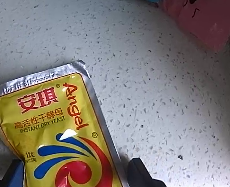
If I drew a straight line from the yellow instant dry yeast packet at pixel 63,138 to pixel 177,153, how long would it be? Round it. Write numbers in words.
Eight centimetres
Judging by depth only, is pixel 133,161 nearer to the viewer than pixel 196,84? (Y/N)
Y
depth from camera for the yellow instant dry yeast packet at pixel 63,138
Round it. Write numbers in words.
Eleven centimetres
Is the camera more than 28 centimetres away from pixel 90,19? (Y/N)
N
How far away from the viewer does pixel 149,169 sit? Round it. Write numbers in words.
Twelve centimetres
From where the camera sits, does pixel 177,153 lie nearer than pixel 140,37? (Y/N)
Y
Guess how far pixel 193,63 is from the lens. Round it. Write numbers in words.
Fifteen centimetres
